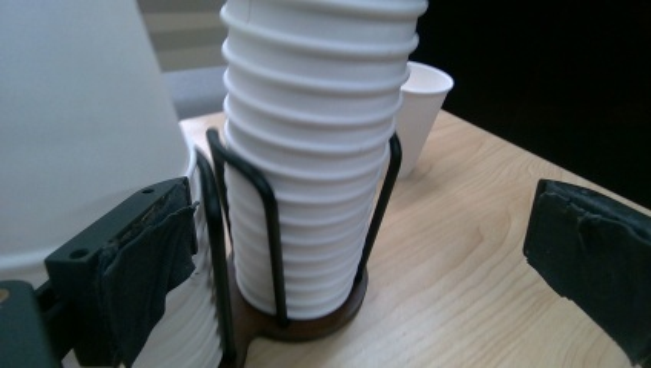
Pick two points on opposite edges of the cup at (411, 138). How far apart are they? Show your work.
Real size ≈ 12.2 cm
Edges: (400, 177), (432, 66)
Size in pixels = √((432 − 400)² + (177 − 66)²) = 116 px
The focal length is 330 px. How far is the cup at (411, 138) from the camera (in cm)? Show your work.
Distance = focal length × real size / size in pixels = 330 × 12.2 / 116 = 34.7 cm
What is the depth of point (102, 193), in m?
0.089
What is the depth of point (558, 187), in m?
0.079
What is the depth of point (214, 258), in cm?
14.5
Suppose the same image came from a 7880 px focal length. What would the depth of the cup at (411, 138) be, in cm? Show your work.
Distance = focal length × real size / size in pixels = 7880 × 12.2 / 116 = 828.8 cm
